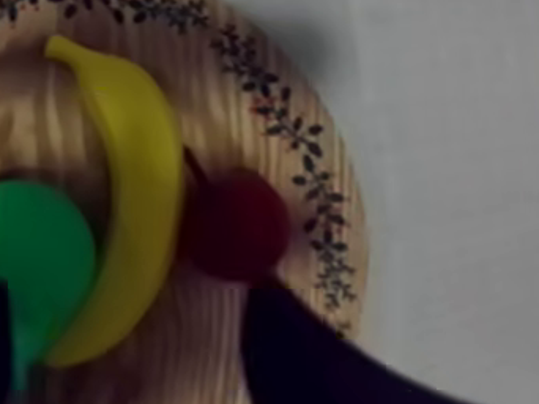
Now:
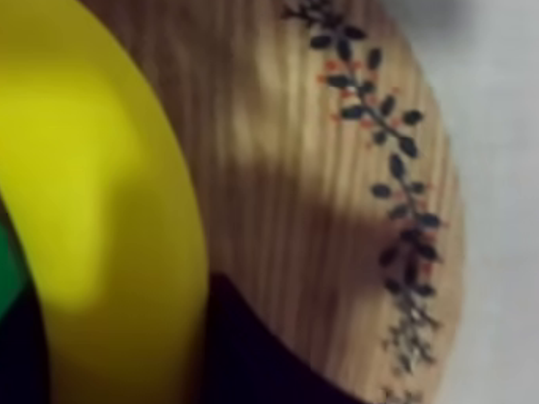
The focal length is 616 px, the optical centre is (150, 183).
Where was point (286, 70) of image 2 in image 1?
[227, 106]
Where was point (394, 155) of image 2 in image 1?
[306, 155]
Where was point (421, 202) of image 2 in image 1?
[328, 185]
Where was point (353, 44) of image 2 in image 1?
[271, 86]
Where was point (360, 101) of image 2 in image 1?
[278, 122]
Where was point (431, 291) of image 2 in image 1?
[343, 246]
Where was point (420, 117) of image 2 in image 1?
[320, 129]
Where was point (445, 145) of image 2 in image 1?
[340, 146]
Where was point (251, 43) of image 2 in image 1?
[203, 90]
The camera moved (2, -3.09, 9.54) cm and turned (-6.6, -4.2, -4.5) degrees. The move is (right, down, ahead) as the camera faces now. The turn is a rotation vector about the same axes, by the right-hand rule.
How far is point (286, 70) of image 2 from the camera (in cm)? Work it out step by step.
Same point in image 1: (227, 106)
Lens distortion: small
Without the rotation = (227, 106) rotated by (6.6, 4.2, 4.5) degrees = (284, 40)
Disparity in y = 40 - 70 = -30 px
Pixels from centre = 40 - 183 = -143 px
Depth = (focal length * move down - pixels from centre * move ahead) / disparity = (616 * (-3.09) - (-143) * 9.54) / (-30) = (-1903.44 - (-1364.22)) / (-30) = -539.22 / (-30) = 18.0 cm
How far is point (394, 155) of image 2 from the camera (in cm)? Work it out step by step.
Same point in image 1: (306, 155)
Lens distortion: too large to triangulate
Estimated depth ~ 18.6 cm
